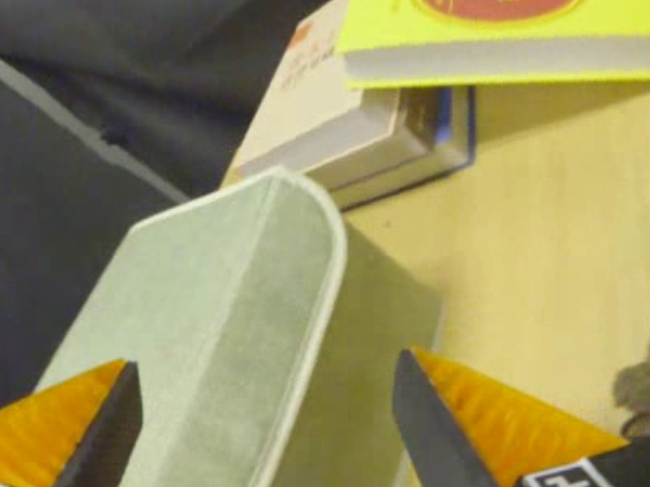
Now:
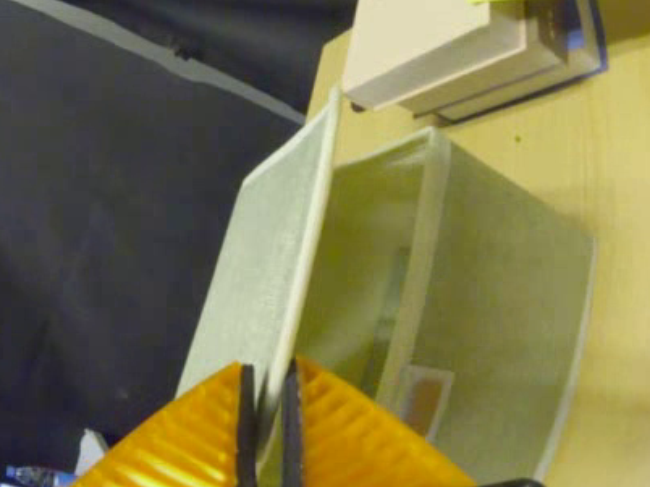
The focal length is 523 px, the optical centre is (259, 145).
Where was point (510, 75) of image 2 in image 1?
[380, 163]
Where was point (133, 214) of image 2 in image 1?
[25, 276]
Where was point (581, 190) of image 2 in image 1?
[432, 266]
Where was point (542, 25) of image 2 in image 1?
[412, 116]
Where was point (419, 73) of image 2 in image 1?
[297, 153]
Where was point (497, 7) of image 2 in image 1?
[371, 94]
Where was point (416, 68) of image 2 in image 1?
[294, 148]
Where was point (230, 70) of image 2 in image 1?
[147, 160]
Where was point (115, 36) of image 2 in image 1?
[47, 106]
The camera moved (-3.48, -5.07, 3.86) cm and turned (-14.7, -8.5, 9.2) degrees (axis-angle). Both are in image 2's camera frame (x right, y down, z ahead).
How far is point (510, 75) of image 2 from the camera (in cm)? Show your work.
Match in image 1: (380, 163)
Lens distortion: too large to triangulate
Estimated depth ≈ 34.8 cm
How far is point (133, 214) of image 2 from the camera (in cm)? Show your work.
Match in image 1: (25, 276)
Lens distortion: too large to triangulate
Estimated depth ≈ 97.3 cm
